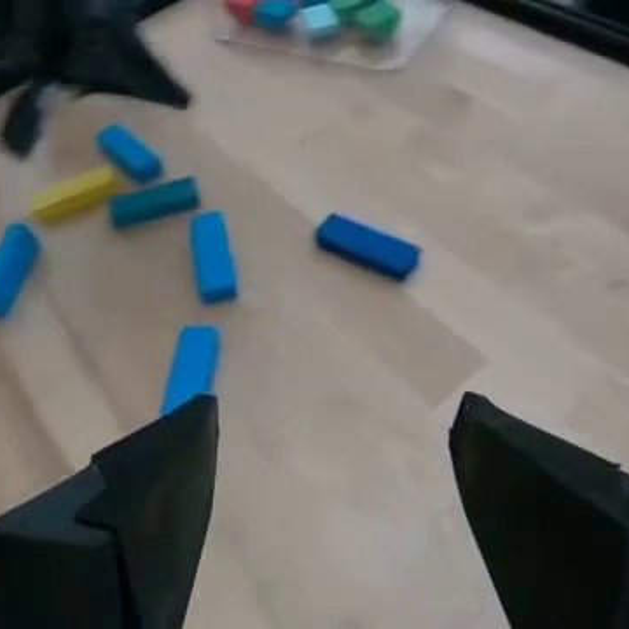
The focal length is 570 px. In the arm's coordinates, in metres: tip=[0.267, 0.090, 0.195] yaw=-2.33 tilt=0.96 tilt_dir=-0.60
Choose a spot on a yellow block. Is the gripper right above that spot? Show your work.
Yellow block: at (88, 189)
Where the gripper would land: (400, 581)
Offset right in the image ≈ -0.225 m
Offset up in the image ≈ 0.305 m
Image right, in the arm's axes = (cos(yaw), sin(yaw)) = (cos(-2.33), sin(-2.33)) = (-0.688, -0.725)
Image up, in the arm's axes = (-sin(yaw), cos(yaw)) = (0.725, -0.688)
Move = offset right × image right + offset up × image up = -0.225 × (-0.688, -0.725) + 0.305 × (0.725, -0.688) = (0.376, -0.047) m
Target = tip + move = (0.267, 0.090) + (0.376, -0.047) = (0.643, 0.043) m
Length of the move = √(0.376² + (-0.047)²) = 0.379 m
Lined up (within 0.02 m)? 0.379 ≥ 0.02, so no
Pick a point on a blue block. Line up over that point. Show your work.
Blue block: at (380, 252)
Where the gripper would land: (400, 581)
Offset right in the image ≈ 0.008 m (measured in the arm's xy plane; from this camera angle, the point appears left of the landing spot)
Offset up in the image ≈ 0.205 m
Image right, in the arm's axes = (cos(yaw), sin(yaw)) = (cos(-2.33), sin(-2.33)) = (-0.688, -0.725)
Image up, in the arm's axes = (-sin(yaw), cos(yaw)) = (0.725, -0.688)
Move = offset right × image right + offset up × image up = 0.008 × (-0.688, -0.725) + 0.205 × (0.725, -0.688) = (0.143, -0.147) m
Target = tip + move = (0.267, 0.090) + (0.143, -0.147) = (0.410, -0.057) m
Length of the move = √(0.143² + (-0.147)²) = 0.205 m
Lined up to begin with (within 0.02 m)? 0.205 ≥ 0.02, so no
